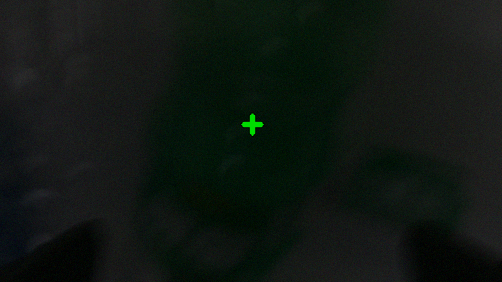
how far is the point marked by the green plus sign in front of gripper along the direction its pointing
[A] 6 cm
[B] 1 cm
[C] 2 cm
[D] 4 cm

[C] 2 cm

